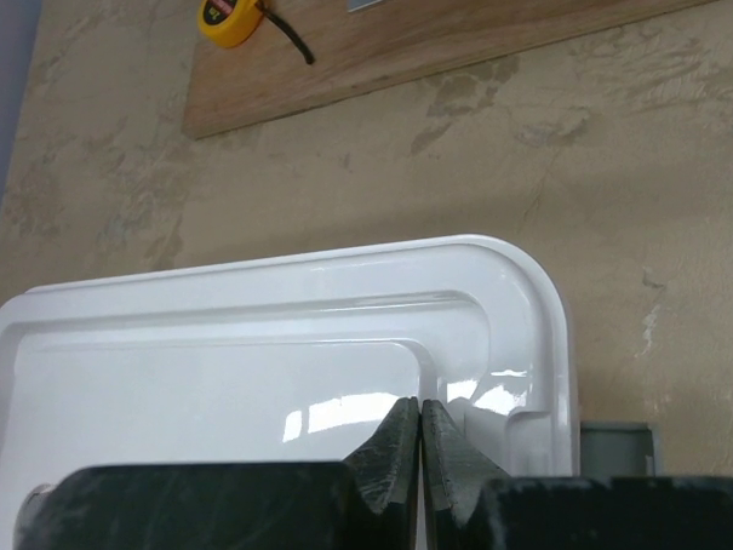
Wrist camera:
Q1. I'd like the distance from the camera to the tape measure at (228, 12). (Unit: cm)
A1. 45.4 centimeters.

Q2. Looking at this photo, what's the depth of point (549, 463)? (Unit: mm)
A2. 131 millimeters.

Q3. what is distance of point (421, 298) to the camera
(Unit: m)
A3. 0.166 meters.

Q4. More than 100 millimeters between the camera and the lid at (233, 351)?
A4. Yes.

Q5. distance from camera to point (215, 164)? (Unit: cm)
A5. 46.9 centimeters.

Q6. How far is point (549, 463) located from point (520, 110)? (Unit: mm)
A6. 253 millimeters.

